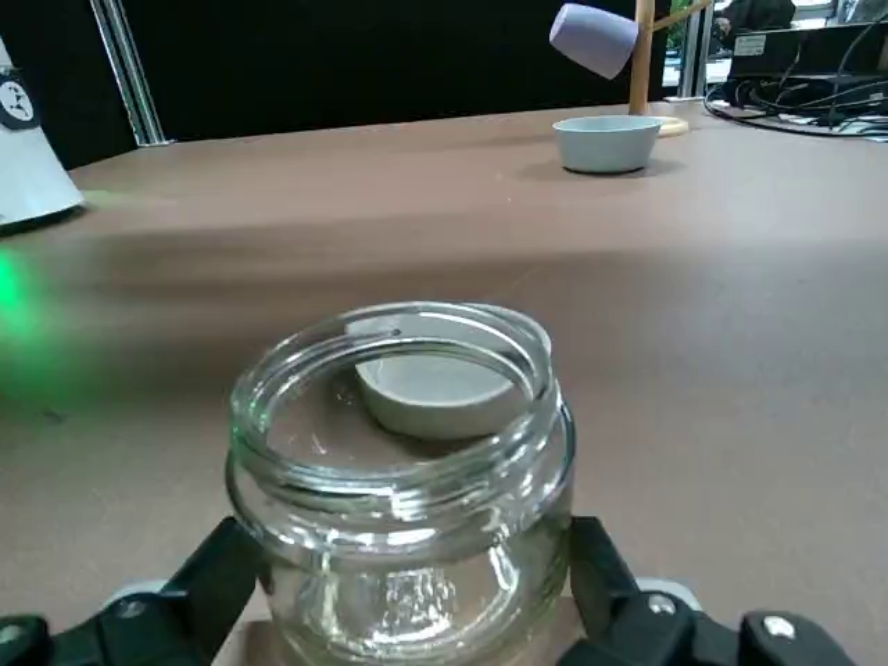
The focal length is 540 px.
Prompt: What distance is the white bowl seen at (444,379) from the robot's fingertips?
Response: Approximately 5 cm

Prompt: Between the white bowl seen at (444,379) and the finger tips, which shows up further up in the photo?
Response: The white bowl seen at (444,379)

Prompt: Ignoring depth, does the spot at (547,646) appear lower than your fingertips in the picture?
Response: Yes

